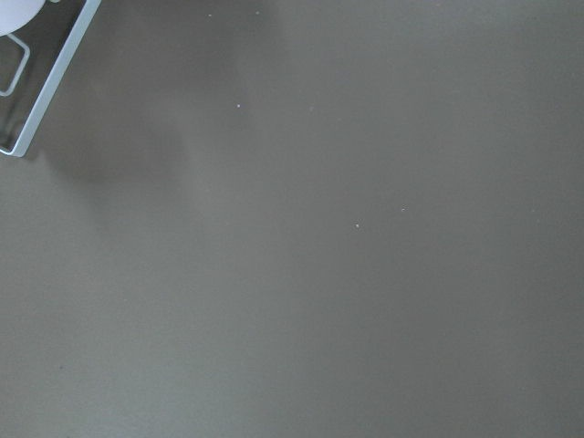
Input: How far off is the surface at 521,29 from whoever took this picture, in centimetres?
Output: 34.0 cm.
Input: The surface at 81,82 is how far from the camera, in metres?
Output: 0.351 m.
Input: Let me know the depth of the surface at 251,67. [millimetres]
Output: 347 mm.
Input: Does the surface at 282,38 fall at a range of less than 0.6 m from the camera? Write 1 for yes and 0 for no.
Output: 1
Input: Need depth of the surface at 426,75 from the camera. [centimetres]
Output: 34.3 cm.
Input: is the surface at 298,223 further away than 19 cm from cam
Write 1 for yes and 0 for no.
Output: 1
